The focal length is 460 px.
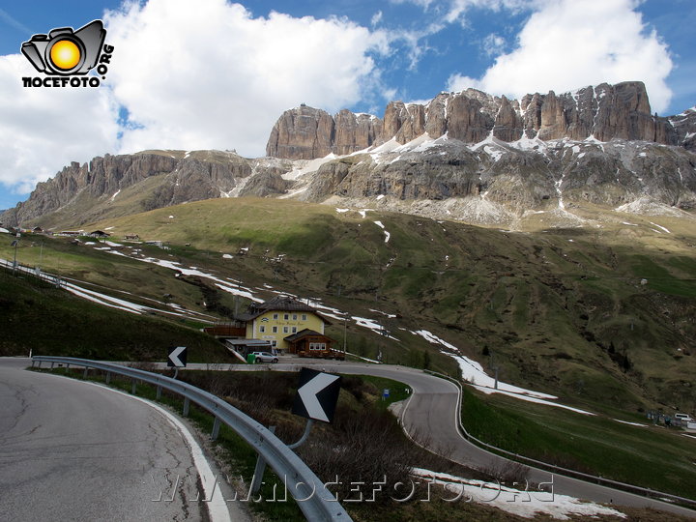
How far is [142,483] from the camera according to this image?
6.97m

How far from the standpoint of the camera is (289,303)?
79.0 meters

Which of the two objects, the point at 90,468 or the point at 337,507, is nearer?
the point at 337,507

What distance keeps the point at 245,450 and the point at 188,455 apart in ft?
4.29

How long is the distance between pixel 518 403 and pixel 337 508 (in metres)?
66.8

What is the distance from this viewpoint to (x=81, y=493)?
635 cm

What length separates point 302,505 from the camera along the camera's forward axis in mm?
5426

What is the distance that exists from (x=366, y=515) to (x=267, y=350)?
61.2 m

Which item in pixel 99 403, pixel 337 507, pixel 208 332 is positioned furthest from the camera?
pixel 208 332

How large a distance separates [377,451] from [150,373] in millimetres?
11294

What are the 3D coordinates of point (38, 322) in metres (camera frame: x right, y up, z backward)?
(-23.43, -4.64, -34.47)

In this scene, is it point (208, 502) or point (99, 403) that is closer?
point (208, 502)

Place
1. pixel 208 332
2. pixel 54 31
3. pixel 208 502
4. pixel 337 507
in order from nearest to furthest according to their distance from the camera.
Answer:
1. pixel 337 507
2. pixel 208 502
3. pixel 54 31
4. pixel 208 332

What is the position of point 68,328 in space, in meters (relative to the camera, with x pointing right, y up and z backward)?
(-21.49, -5.16, -35.00)

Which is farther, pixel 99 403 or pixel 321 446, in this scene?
pixel 99 403

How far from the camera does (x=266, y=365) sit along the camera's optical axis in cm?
4072

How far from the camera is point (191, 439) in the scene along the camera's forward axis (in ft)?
34.4

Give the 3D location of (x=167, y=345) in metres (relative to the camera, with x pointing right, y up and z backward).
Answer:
(-15.77, -7.40, -39.88)

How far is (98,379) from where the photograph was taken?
22.7m

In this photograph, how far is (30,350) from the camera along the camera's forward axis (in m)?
31.1

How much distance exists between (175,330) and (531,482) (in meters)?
34.7

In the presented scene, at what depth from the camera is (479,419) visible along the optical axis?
37812 mm

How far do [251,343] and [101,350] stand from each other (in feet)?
99.4
